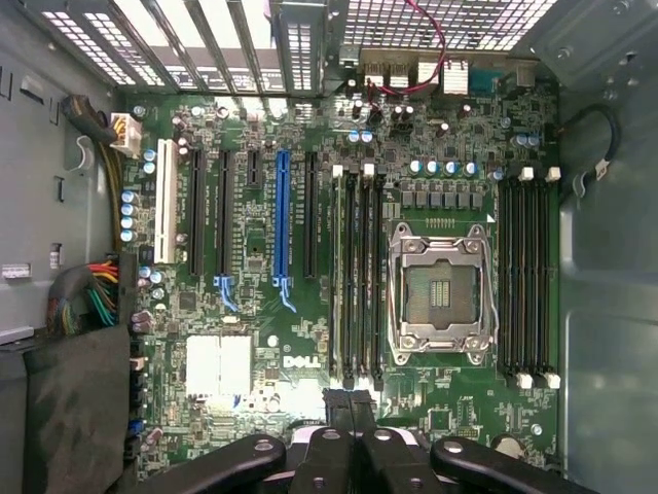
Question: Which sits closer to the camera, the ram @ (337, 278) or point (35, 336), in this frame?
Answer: point (35, 336)

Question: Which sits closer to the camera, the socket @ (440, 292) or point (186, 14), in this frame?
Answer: point (186, 14)

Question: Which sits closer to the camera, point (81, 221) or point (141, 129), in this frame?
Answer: point (81, 221)

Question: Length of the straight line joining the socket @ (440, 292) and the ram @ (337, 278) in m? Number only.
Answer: 0.076

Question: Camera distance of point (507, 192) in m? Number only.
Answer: 0.299

